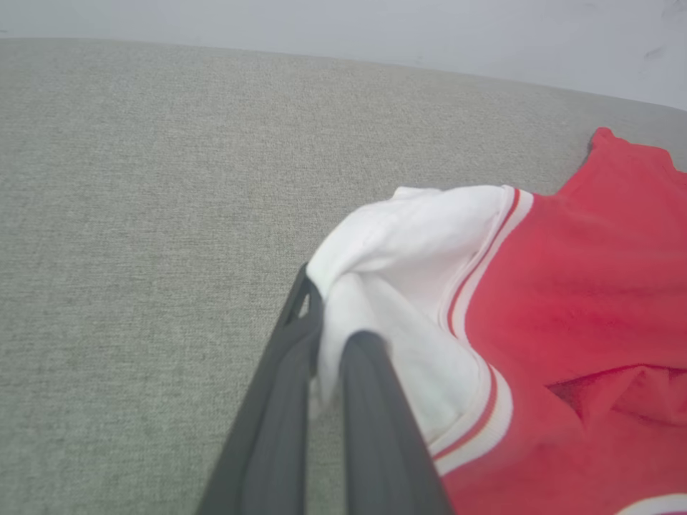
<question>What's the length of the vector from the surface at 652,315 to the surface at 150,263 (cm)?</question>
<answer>~27.3 centimeters</answer>
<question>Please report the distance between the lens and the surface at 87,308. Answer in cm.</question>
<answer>~15.8 centimeters</answer>
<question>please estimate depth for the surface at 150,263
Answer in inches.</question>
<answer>~7.0 inches</answer>
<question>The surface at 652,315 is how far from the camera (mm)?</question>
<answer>~191 millimeters</answer>
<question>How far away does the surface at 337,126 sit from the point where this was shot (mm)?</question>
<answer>~278 millimeters</answer>
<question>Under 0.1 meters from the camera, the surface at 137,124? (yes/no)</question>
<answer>no</answer>
